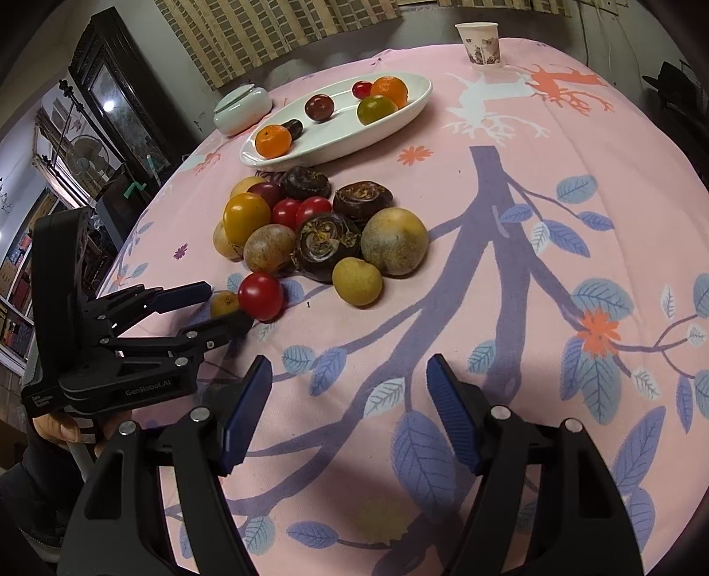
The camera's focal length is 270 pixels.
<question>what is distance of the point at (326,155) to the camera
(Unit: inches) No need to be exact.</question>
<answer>9 in or so.</answer>
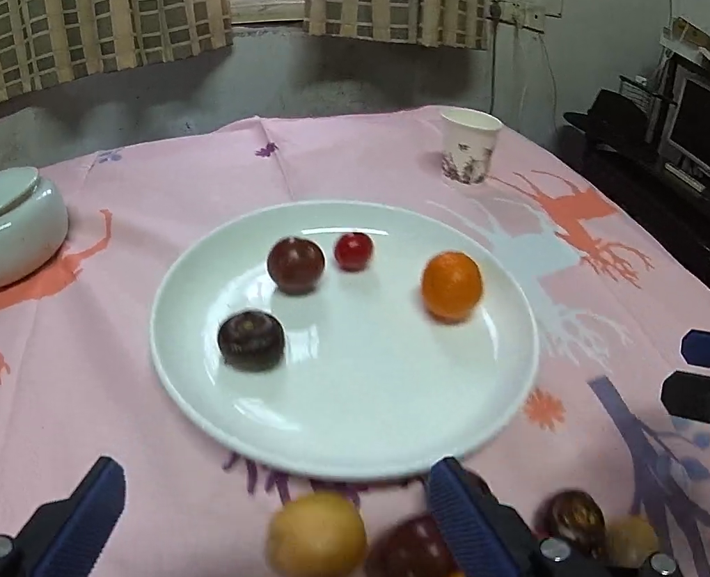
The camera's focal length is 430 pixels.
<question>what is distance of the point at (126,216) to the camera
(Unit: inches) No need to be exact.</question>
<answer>15 in or so.</answer>
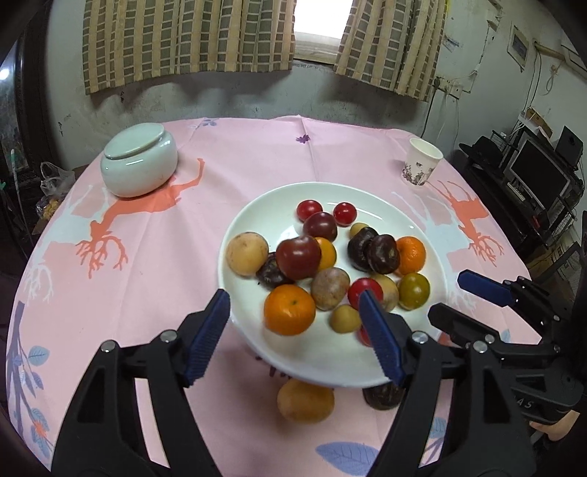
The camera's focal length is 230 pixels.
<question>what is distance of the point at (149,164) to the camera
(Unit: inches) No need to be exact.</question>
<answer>11 in or so.</answer>
